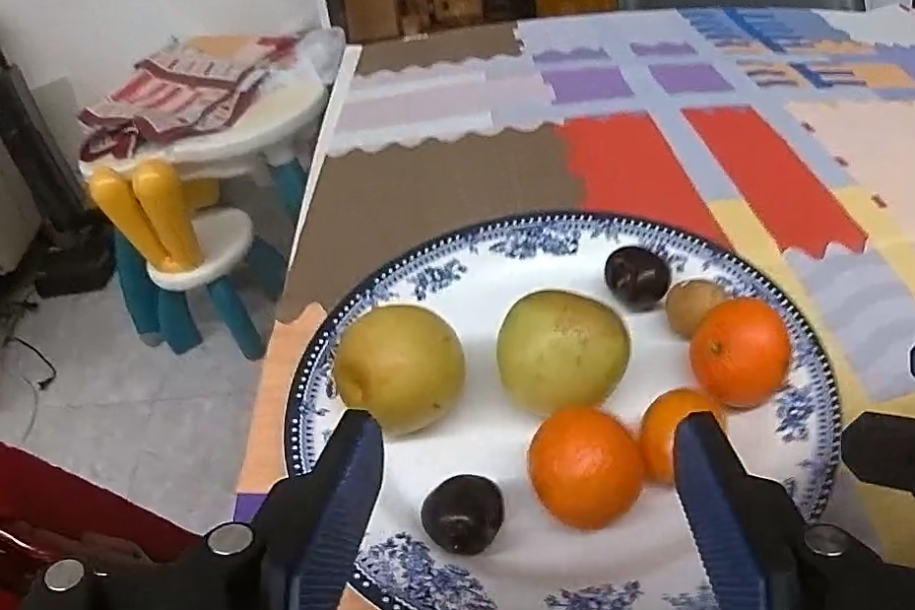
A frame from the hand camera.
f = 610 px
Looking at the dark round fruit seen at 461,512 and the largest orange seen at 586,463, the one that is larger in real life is the largest orange.
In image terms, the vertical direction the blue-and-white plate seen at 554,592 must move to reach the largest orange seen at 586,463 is up.
